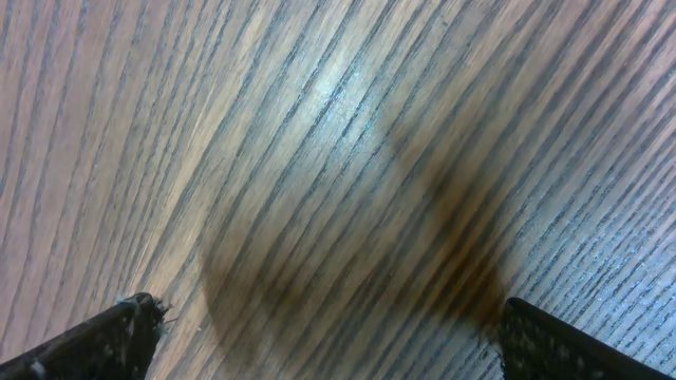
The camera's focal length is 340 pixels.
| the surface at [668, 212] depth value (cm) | 8.8 |
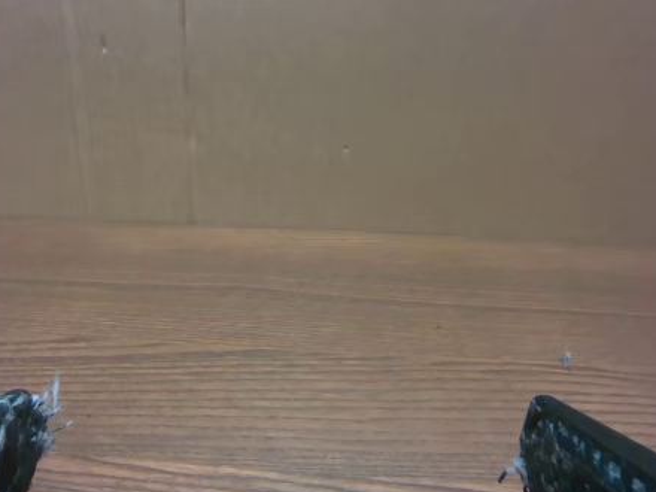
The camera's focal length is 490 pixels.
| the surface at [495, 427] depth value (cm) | 34.8 |
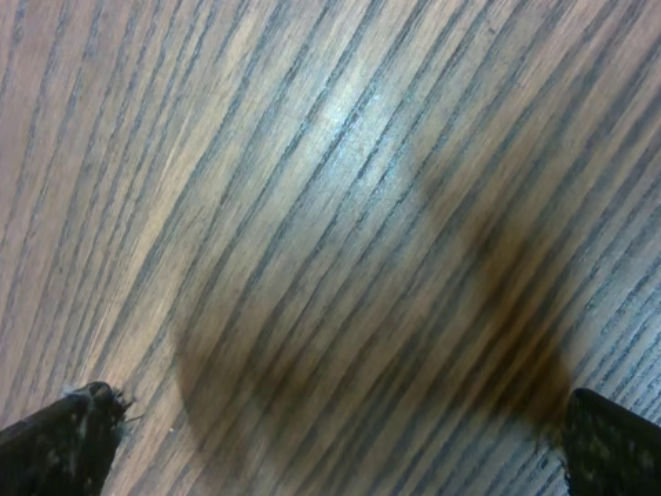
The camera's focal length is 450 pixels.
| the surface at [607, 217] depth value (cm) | 9.1 |
